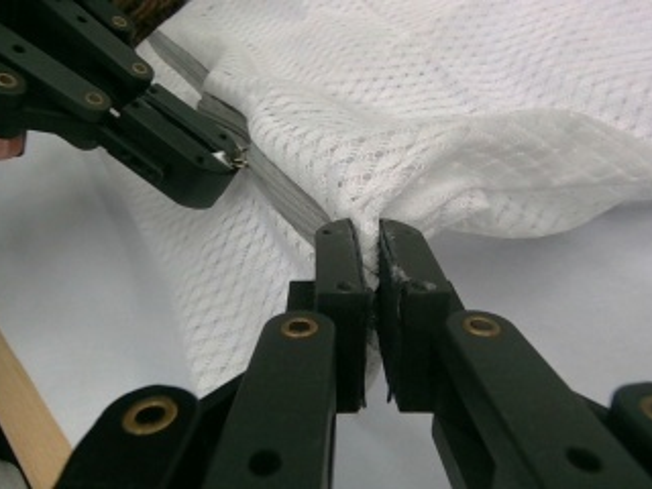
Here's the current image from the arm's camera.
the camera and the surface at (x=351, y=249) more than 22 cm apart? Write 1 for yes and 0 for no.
0
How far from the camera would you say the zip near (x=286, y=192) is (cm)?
14.4 cm
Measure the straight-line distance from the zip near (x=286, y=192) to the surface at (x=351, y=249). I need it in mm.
56 mm
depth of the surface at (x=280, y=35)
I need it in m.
0.254 m
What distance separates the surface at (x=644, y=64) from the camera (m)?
0.180 m
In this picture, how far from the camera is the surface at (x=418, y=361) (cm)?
7.9 cm
